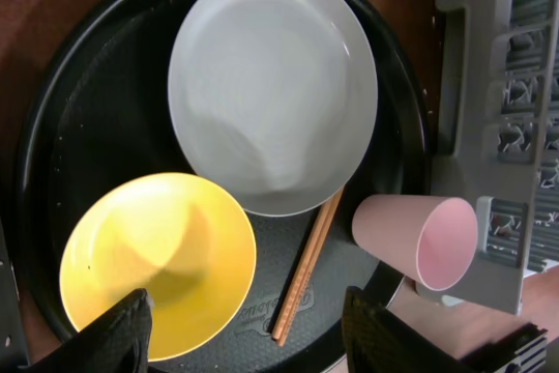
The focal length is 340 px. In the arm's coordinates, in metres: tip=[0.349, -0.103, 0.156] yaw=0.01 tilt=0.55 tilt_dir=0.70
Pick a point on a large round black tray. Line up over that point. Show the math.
Large round black tray: at (97, 141)
Spot straight below the gripper: (148, 210)
Offset right in the picture ≈ -0.032 m
Offset up in the picture ≈ 0.048 m
Picture right, in the arm's axes = (cos(yaw), sin(yaw)) = (cos(0.01), sin(0.01)) = (1.000, 0.010)
Picture up, in the arm's axes = (-sin(yaw), cos(yaw)) = (-0.010, 1.000)
Move = offset right × picture right + offset up × picture up = -0.032 × (1.000, 0.010) + 0.048 × (-0.010, 1.000) = (-0.032, 0.048) m
New position = tip + move = (0.349, -0.103) + (-0.032, 0.048) = (0.317, -0.055) m
Distance to move = √((-0.032)² + 0.048²) = 0.058 m
Already lined up (within 0.02 m)? 0.058 ≥ 0.02, so no
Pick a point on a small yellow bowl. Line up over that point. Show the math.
Small yellow bowl: at (162, 238)
Spot straight below the gripper: (148, 210)
Offset right in the picture ≈ 0.009 m
Offset up in the picture ≈ -0.022 m
Picture right, in the arm's axes = (cos(yaw), sin(yaw)) = (cos(0.01), sin(0.01)) = (1.000, 0.010)
Picture up, in the arm's axes = (-sin(yaw), cos(yaw)) = (-0.010, 1.000)
Move = offset right × picture right + offset up × picture up = 0.009 × (1.000, 0.010) + (-0.022) × (-0.010, 1.000) = (0.009, -0.022) m
New position = tip + move = (0.349, -0.103) + (0.009, -0.022) = (0.358, -0.125) m
Distance to move = √(0.009² + (-0.022)²) = 0.024 m
Already lined up (within 0.02 m)? 0.024 ≥ 0.02, so no
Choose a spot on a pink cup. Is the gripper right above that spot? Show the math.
Pink cup: at (415, 229)
Spot straight below the gripper: (148, 210)
Offset right in the picture ≈ 0.187 m
Offset up in the picture ≈ -0.015 m
Picture right, in the arm's axes = (cos(yaw), sin(yaw)) = (cos(0.01), sin(0.01)) = (1.000, 0.010)
Picture up, in the arm's axes = (-sin(yaw), cos(yaw)) = (-0.010, 1.000)
Move = offset right × picture right + offset up × picture up = 0.187 × (1.000, 0.010) + (-0.015) × (-0.010, 1.000) = (0.187, -0.013) m
New position = tip + move = (0.349, -0.103) + (0.187, -0.013) = (0.536, -0.116) m
Distance to move = √(0.187² + (-0.013)²) = 0.187 m
Lined up (within 0.02 m)? 0.187 ≥ 0.02, so no
